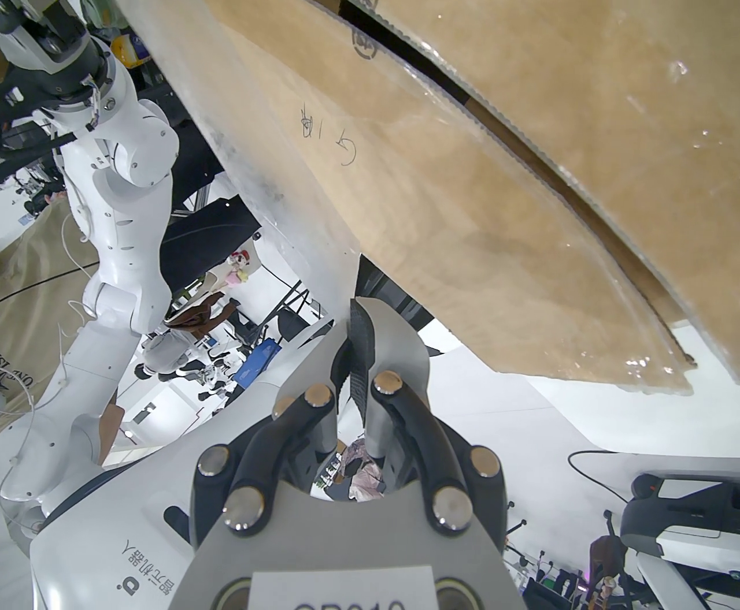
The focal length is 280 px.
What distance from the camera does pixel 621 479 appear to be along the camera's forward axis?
4.664 feet

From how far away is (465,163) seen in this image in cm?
9.2

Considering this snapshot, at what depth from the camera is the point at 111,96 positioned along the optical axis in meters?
0.21

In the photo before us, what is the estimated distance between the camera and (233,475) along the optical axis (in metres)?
0.07

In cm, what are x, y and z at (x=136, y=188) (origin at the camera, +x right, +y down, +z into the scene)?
(-25.3, -13.2, 30.1)

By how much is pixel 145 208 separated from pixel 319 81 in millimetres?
328

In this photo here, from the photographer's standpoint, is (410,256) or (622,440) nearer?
(410,256)

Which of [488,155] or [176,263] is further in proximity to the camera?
[176,263]

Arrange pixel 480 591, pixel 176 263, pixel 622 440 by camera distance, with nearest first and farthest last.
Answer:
pixel 480 591, pixel 622 440, pixel 176 263

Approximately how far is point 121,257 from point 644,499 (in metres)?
2.03

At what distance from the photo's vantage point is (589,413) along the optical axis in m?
0.38

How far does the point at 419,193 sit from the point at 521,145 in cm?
4.5

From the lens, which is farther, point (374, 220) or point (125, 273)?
point (125, 273)

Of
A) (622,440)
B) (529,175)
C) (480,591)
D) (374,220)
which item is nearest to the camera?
(480,591)

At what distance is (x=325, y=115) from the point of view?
118 mm

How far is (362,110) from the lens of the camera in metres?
0.10

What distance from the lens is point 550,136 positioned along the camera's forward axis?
61mm

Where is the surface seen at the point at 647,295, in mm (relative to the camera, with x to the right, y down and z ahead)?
(89, -3, 79)

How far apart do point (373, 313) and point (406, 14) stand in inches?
3.44

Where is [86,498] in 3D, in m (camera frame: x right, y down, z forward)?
(-0.336, 0.238, 0.316)

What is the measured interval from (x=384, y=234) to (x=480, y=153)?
7.6 cm

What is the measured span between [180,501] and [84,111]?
1.445 feet

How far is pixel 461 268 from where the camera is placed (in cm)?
13.5
